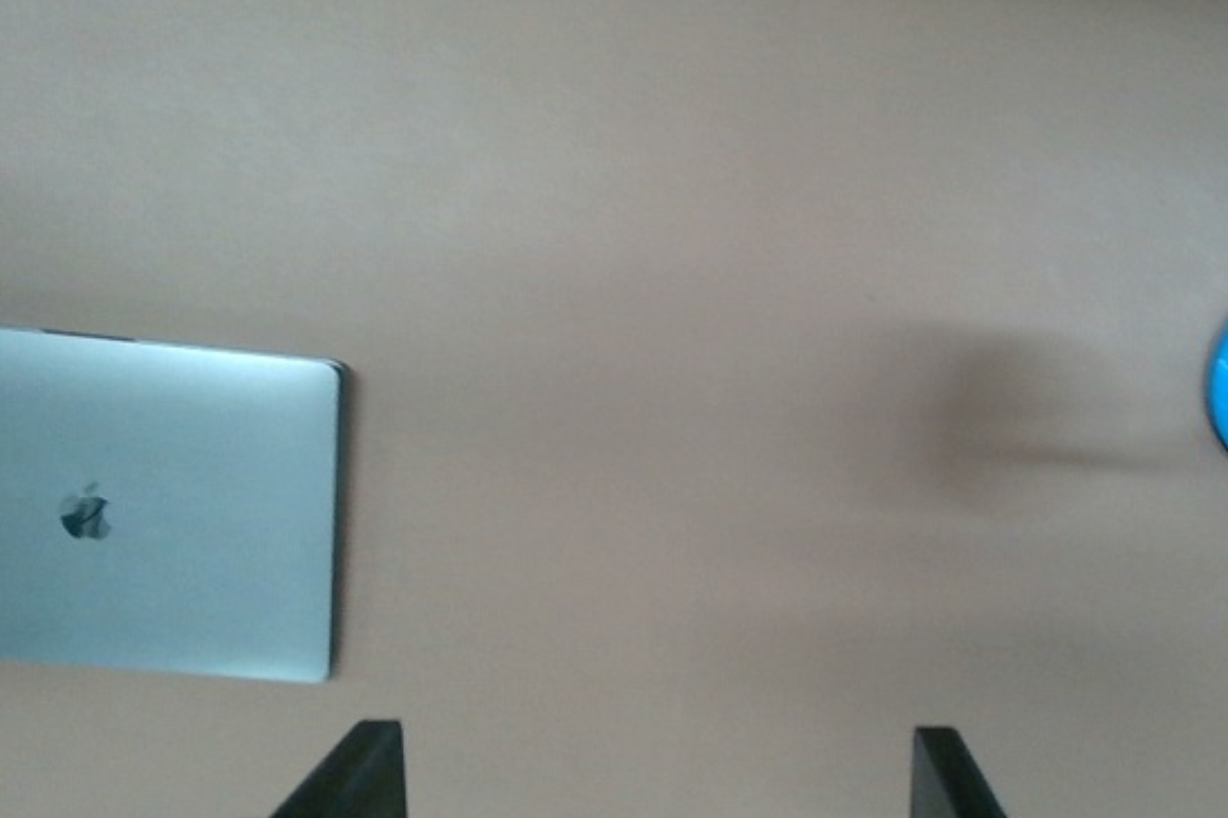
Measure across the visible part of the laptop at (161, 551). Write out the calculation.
Physical span ≈ 21.1 cm
Edges: (153, 668), (176, 347)
Apparent span = √((176 − 153)² + (668 − 347)²) = 322 px
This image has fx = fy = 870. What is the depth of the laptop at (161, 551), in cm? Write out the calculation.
Depth = focal length × physical span ÷ apparent span = 870 × 21.1 ÷ 322 = 57.0 cm
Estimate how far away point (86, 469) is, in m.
0.537
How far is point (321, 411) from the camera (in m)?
0.542
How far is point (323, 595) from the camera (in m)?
0.559
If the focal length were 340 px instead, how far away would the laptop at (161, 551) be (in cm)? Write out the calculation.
Depth = focal length × physical span ÷ apparent span = 340 × 21.1 ÷ 322 = 22.3 cm
